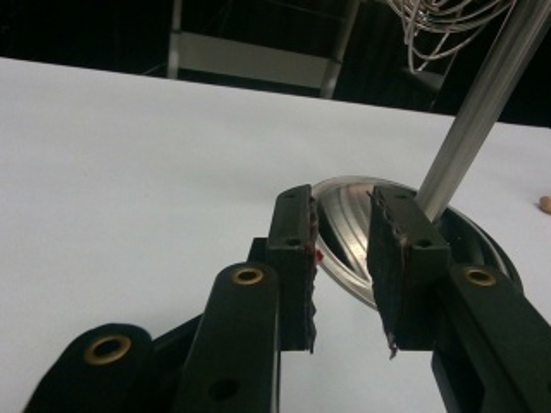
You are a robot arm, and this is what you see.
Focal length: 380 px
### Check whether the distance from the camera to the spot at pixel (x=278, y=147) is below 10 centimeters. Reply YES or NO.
NO.

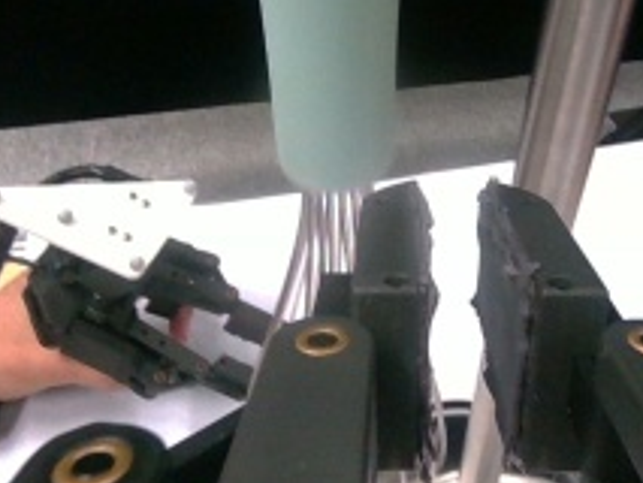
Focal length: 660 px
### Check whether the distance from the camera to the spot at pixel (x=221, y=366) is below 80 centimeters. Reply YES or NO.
YES.

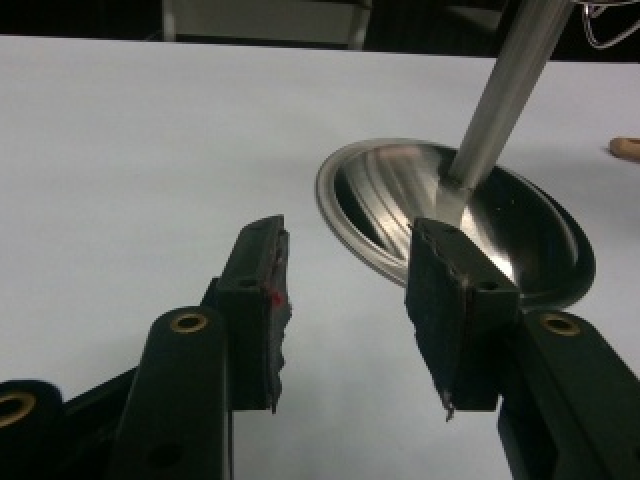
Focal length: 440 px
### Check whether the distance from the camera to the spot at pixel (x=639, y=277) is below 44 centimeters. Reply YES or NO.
YES.

